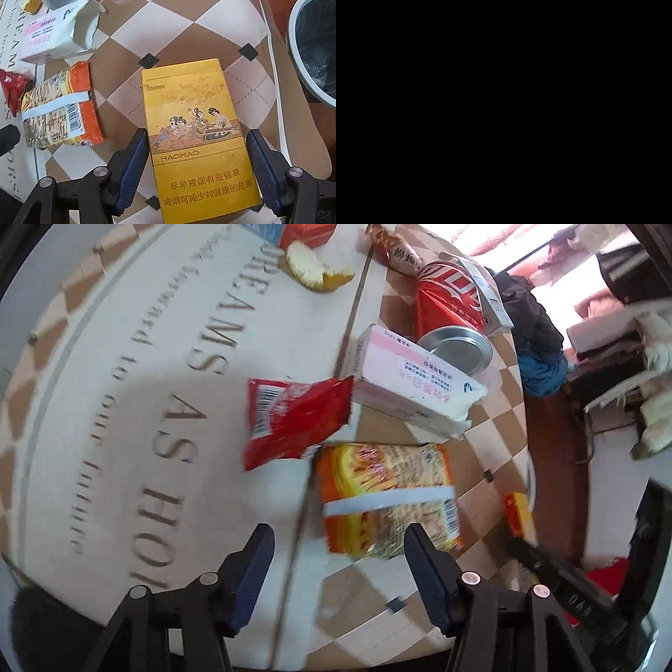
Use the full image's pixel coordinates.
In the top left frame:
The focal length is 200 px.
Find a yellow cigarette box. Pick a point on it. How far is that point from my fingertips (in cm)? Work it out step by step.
Where the fingertips would meet: pixel (197, 137), depth ≈ 12.9 cm
Yellow cigarette box: pixel (196, 136), depth ≈ 11.2 cm
Ahead = object depth - fingertip depth = 11.2 - 12.9 = -1.7 cm
Right of the fingertips ≈ -0.1 cm
Down from the fingertips ≈ -0.5 cm
Straight-line distance = √(ahead² + right² + down²) = √((-1.7)² + (-0.1)² + (-0.5)²) = 1.8 cm
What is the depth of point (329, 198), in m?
0.060
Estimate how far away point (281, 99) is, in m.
0.173
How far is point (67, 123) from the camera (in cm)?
14.9
